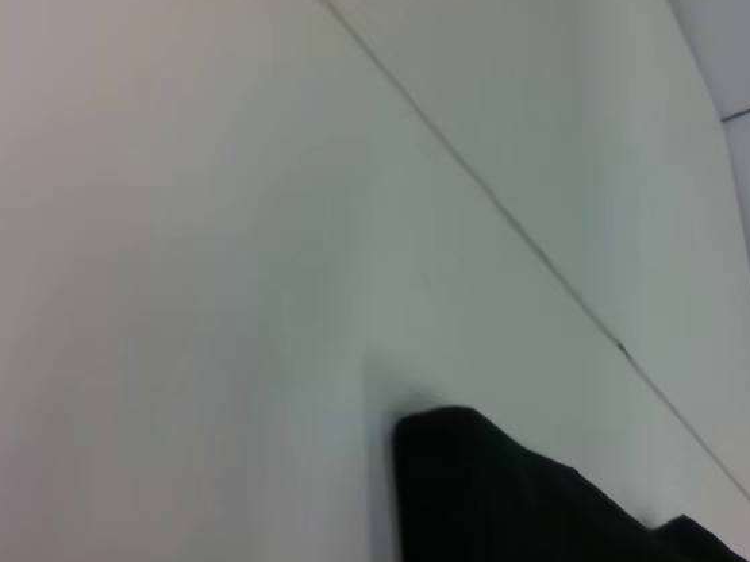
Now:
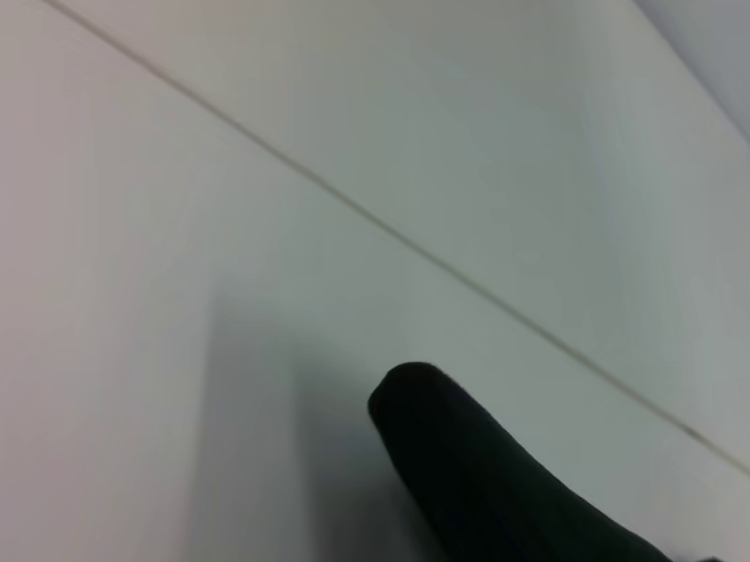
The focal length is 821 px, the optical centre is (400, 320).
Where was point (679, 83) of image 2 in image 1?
[666, 29]
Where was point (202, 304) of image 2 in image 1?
[190, 71]
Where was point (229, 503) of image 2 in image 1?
[192, 271]
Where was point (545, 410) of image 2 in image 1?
[497, 286]
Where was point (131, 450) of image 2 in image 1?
[103, 188]
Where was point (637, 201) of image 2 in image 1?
[610, 125]
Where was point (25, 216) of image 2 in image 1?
out of view
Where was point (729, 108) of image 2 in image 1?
[705, 69]
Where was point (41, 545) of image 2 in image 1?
[0, 248]
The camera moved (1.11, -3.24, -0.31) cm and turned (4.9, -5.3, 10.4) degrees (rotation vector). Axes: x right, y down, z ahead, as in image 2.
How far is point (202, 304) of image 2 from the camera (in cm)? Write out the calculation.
In image 1: (190, 71)
Lens distortion: small
Without the rotation = (190, 71) rotated by (-4.9, 5.3, -10.4) degrees = (239, 183)
Shift in y = 183 - 304 = -121 px
Pixels from centre = 183 - 320 = -137 px
Depth = (focal length · move down - pixels from centre · move ahead) / shift = (821 · (-3.24) - (-137) · (-0.31)) / (-121) = (-2660.04 - 42.47) / (-121) = -2702.51 / (-121) = 22.3 cm
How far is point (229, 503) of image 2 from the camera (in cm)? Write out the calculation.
In image 1: (192, 271)
Lens distortion: small
Without the rotation = (192, 271) rotated by (-4.9, 5.3, -10.4) degrees = (272, 372)
Shift in y = 372 - 503 = -131 px
Pixels from centre = 372 - 320 = 52 px
Depth = (focal length · move down - pixels from centre · move ahead) / shift = (821 · (-3.24) - 52 · (-0.31)) / (-131) = (-2660.04 - (-16.12)) / (-131) = -2643.92 / (-131) = 20.2 cm
